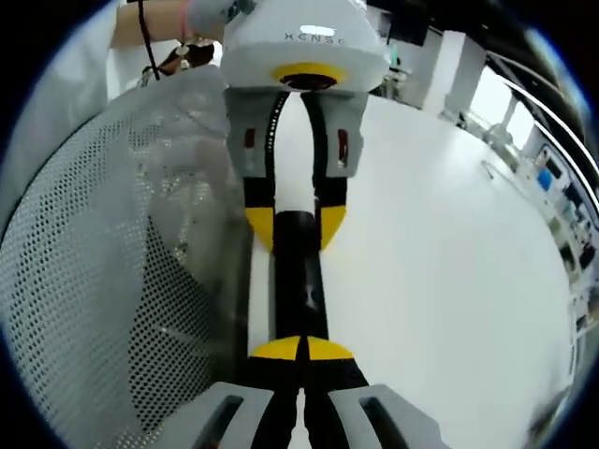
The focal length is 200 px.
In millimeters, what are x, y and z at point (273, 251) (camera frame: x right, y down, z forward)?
(-23, 9, 172)

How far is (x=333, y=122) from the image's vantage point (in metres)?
0.11

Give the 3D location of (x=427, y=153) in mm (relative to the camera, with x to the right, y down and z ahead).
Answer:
(279, -192, 339)

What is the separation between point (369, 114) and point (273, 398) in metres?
0.58

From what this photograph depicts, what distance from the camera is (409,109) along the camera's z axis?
0.57 m

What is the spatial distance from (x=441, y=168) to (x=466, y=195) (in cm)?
7.9

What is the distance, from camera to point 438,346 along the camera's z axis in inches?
5.23

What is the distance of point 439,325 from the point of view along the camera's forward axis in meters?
0.14

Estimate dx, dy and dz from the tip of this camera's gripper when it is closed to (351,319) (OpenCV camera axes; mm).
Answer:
(31, 9, 22)

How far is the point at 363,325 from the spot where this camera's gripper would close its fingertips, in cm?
4.7

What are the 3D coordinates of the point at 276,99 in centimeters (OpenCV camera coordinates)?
(-1.4, -8.4, 9.6)

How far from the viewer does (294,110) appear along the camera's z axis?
384mm

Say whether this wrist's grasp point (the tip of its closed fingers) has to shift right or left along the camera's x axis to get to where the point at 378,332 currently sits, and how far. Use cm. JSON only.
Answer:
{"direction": "right", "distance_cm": 5.4}

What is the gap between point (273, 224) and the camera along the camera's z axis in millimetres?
155

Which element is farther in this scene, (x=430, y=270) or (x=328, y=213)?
(x=430, y=270)

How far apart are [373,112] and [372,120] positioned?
0.08 metres

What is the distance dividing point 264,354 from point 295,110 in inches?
18.32

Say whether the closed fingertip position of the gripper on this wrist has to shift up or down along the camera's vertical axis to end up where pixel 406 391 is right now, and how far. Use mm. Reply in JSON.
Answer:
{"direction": "down", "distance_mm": 70}

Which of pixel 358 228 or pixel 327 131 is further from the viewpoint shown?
pixel 358 228

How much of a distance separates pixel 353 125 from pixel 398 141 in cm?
32.4

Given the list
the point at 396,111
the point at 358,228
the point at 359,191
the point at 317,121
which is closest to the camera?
the point at 317,121

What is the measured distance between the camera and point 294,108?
15.40 inches

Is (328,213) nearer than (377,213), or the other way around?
(328,213)

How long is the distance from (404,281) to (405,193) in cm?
13.8

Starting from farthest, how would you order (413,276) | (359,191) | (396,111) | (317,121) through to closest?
(396,111)
(359,191)
(413,276)
(317,121)

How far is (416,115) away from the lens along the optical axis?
1.759 feet

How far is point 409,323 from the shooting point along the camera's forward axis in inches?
5.81
